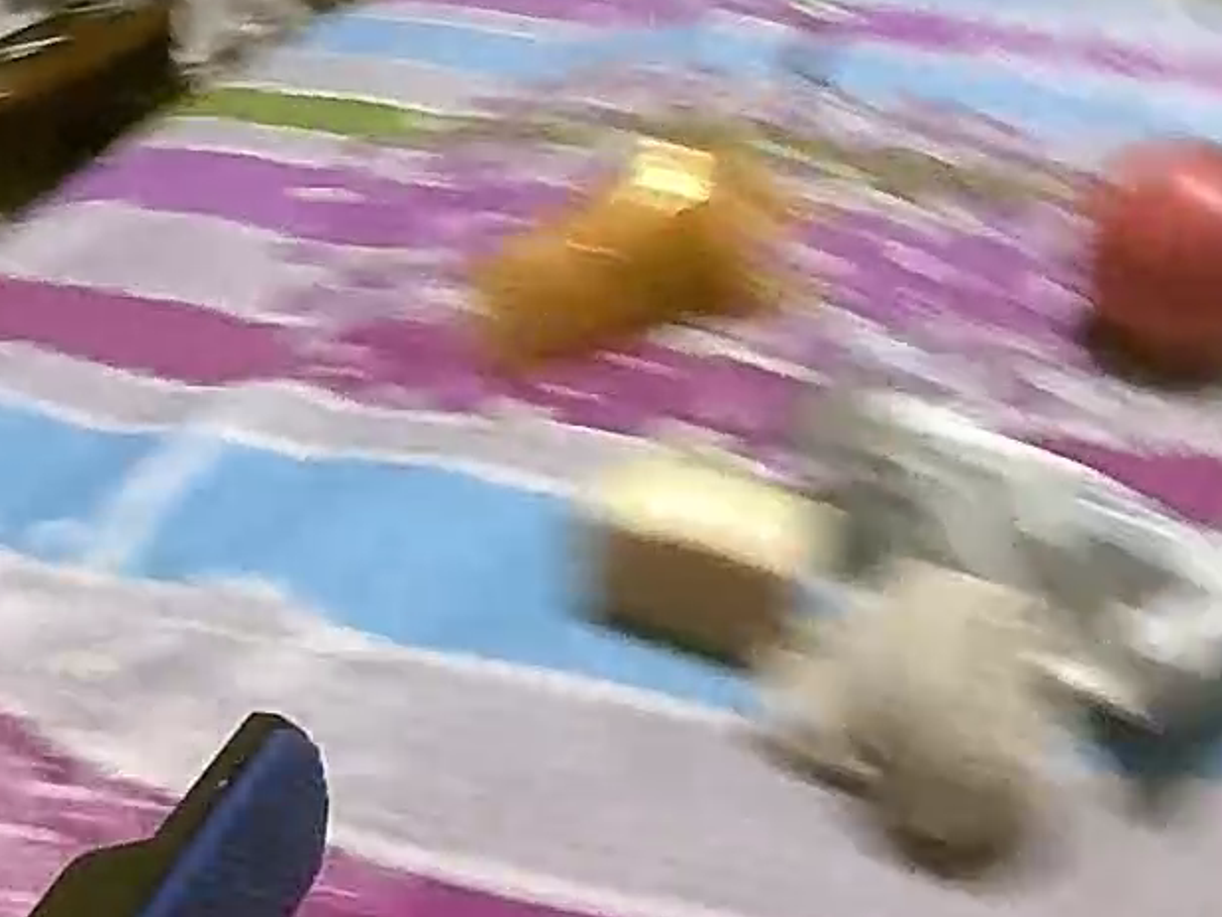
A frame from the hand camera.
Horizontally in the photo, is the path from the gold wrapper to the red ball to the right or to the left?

Right

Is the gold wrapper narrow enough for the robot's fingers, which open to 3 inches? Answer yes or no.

Yes

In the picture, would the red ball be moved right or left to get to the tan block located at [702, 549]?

Left

